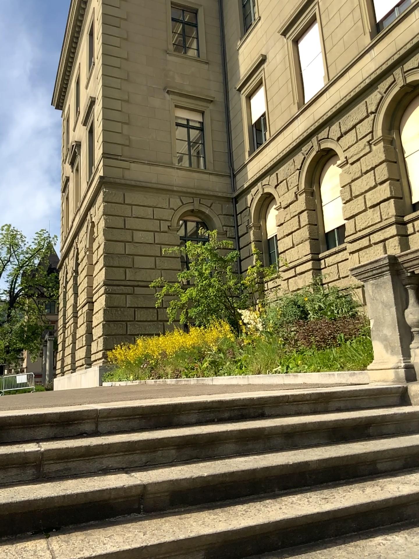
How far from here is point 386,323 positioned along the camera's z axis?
405 centimetres

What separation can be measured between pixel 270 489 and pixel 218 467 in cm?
28

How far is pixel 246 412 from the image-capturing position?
9.81ft

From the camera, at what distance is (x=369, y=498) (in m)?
2.19

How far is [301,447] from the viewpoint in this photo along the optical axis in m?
2.65

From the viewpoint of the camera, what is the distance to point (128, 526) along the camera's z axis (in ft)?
6.06

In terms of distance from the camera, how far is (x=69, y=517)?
1954mm

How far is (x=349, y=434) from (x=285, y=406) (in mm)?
446

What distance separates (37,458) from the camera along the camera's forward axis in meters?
2.25

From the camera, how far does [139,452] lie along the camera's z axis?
2.41m

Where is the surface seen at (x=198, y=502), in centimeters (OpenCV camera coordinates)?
(-5, 104, 212)

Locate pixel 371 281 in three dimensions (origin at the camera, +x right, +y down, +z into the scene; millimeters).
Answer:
(1454, 73, 4164)

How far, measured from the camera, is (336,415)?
10.0ft

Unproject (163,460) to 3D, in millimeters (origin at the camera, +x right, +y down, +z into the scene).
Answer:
(-225, 937, 2328)

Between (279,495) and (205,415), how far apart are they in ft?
2.61
